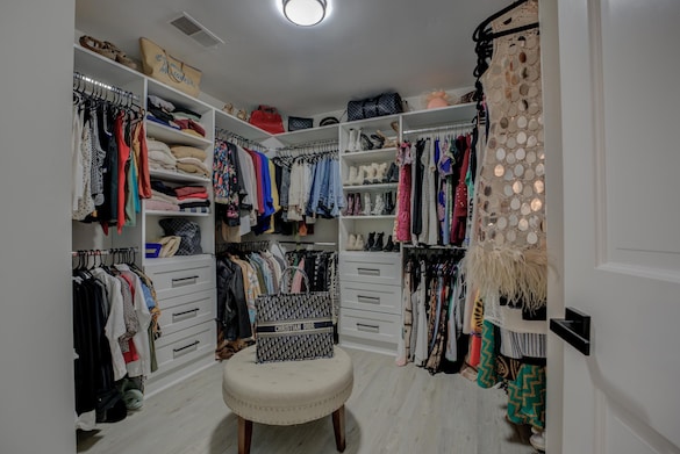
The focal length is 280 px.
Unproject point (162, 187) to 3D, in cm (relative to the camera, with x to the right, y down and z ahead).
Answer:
(-140, -31, 218)

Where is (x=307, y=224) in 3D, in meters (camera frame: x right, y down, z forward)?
(-0.39, -0.03, 3.32)

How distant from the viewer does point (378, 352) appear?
8.80 ft

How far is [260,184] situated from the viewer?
2741mm

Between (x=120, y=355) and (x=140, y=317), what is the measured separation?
0.73 ft

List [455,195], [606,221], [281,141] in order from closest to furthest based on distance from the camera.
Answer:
[606,221] < [455,195] < [281,141]

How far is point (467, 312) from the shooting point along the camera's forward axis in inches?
67.4

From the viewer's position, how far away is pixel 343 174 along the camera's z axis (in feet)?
9.52

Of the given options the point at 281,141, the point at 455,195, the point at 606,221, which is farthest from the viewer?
the point at 281,141

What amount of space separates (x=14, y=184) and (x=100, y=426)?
1.78 m

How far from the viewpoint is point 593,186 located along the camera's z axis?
54 centimetres

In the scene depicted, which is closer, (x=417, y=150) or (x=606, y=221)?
(x=606, y=221)

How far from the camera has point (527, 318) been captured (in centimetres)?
81

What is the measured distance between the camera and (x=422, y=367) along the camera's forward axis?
239 centimetres

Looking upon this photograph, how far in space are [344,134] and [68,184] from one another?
8.29 feet

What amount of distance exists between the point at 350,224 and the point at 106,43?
2367 millimetres

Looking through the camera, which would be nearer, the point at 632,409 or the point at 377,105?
the point at 632,409

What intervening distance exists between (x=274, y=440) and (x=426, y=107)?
2.78 meters

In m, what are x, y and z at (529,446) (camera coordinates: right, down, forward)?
(0.97, 1.13, 1.48)

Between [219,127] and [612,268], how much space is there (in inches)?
120

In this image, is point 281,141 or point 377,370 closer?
point 377,370

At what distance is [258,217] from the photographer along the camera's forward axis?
278 cm

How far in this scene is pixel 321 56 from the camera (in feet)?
7.22
